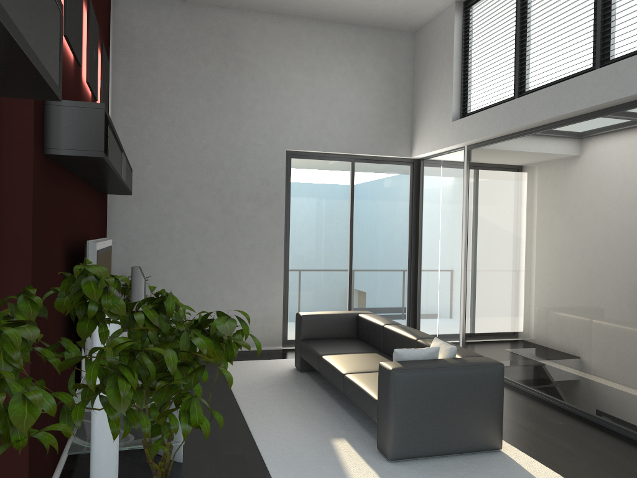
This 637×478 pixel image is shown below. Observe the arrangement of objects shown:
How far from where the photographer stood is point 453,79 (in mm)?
6867

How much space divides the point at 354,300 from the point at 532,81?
3770mm

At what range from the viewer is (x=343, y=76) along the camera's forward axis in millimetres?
7657

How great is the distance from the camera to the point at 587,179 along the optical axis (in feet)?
16.1

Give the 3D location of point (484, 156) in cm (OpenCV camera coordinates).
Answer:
(194, -96, 646)

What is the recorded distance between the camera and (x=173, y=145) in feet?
23.1

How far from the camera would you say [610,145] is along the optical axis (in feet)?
15.3

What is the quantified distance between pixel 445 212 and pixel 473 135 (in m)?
1.25

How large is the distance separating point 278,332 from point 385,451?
3774mm

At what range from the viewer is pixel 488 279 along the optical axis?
249 inches

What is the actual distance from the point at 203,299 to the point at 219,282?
0.30 metres

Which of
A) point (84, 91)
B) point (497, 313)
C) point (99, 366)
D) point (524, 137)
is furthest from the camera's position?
point (497, 313)

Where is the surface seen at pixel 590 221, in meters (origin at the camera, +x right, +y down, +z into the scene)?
(2.39, -0.16, 4.85)

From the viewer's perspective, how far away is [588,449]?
163 inches

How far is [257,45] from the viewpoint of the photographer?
732 cm

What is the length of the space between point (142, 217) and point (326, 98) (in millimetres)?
2927

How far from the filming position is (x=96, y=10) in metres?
5.33

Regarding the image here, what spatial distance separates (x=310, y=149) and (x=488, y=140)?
2.38m

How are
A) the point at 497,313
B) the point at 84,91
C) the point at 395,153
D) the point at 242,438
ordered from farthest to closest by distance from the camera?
the point at 395,153 → the point at 497,313 → the point at 84,91 → the point at 242,438

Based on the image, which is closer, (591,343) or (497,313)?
(591,343)

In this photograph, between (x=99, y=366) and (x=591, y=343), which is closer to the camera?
(x=99, y=366)

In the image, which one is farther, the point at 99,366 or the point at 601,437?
the point at 601,437

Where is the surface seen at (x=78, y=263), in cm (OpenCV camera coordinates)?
(-191, 20, 438)
